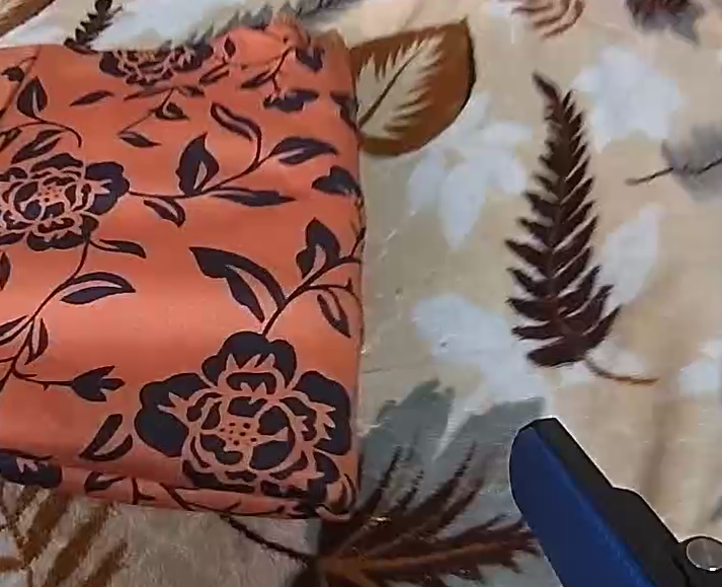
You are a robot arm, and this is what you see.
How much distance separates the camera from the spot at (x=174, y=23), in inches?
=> 17.1 inches.
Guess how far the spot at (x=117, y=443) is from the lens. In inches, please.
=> 8.4 inches.
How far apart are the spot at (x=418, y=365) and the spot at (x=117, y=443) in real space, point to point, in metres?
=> 0.139 metres.
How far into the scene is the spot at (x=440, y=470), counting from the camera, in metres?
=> 0.257 metres.
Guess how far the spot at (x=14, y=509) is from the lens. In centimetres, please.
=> 22.2 centimetres.
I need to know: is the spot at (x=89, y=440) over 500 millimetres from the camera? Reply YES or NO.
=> NO.
